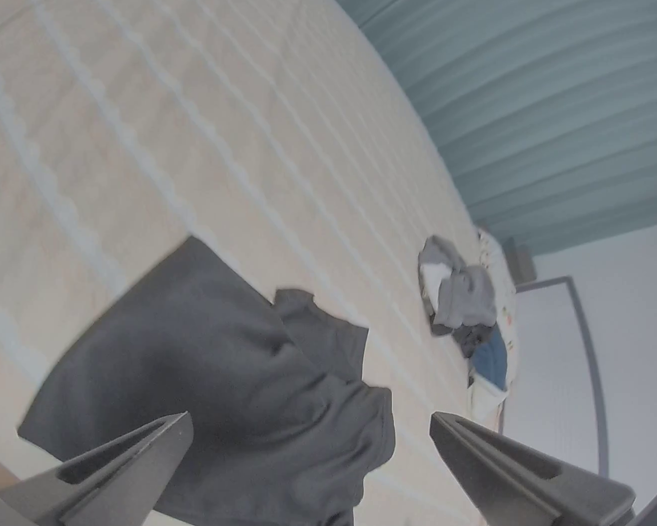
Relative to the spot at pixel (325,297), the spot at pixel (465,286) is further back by 194 millimetres.
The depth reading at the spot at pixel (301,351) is 221 millimetres.
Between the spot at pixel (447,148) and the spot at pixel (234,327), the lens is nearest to the spot at pixel (234,327).
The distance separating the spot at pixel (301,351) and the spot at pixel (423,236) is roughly 469 millimetres.
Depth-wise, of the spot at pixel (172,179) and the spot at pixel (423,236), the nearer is the spot at pixel (172,179).
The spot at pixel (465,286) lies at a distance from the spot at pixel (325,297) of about 337 millimetres.
